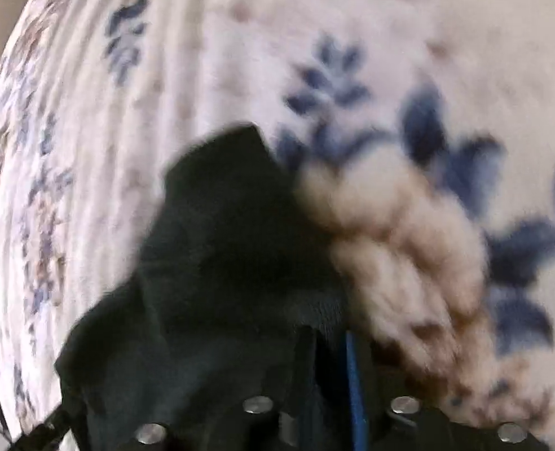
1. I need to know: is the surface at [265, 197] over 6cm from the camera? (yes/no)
Yes
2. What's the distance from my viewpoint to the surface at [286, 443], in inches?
Approximately 2.4in
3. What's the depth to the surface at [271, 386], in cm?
Approximately 7.9cm
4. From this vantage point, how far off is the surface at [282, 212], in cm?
Approximately 11.5cm
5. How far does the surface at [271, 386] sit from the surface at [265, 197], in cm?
Approximately 6.3cm
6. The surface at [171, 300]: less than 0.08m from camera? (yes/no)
No
